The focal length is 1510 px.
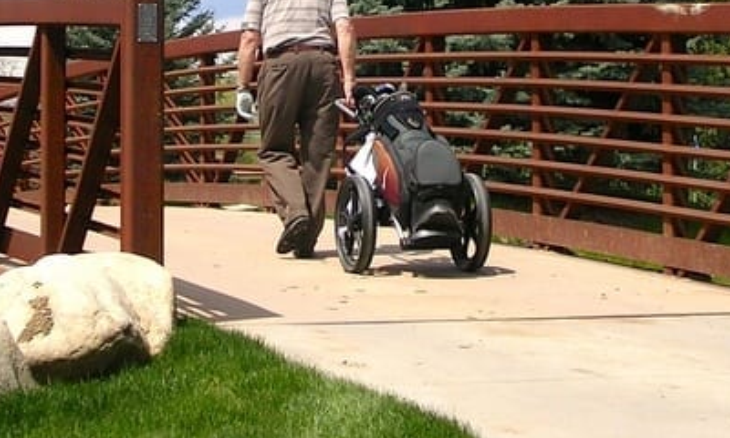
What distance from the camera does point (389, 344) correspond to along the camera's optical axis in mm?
6531

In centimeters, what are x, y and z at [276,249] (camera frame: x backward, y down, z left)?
(-990, 20, 58)

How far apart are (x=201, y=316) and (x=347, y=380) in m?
1.65

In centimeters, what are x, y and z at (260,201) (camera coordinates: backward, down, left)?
(-1425, -16, 99)

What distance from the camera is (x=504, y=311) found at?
7557mm

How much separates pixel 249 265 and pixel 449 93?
6787 mm

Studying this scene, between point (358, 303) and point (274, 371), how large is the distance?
1.94m

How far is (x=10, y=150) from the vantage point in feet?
27.3

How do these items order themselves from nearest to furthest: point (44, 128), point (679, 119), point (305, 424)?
point (305, 424) → point (44, 128) → point (679, 119)

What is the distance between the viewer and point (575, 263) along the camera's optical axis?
9766mm

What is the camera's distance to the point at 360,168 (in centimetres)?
892

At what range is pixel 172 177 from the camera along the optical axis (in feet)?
54.5

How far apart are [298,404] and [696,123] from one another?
181 inches

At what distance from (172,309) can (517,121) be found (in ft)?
29.6

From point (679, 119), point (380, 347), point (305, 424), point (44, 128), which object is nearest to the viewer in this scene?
point (305, 424)

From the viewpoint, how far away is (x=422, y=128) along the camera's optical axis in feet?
28.1

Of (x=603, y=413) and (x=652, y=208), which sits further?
(x=652, y=208)

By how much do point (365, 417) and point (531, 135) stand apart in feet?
19.3

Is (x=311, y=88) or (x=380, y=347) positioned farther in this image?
(x=311, y=88)

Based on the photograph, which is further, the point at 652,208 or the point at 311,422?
the point at 652,208

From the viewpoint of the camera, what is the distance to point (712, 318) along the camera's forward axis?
7.57m

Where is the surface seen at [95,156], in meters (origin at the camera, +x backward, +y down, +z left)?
(-7.38, -0.31, 1.32)

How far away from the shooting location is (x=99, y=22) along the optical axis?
721cm
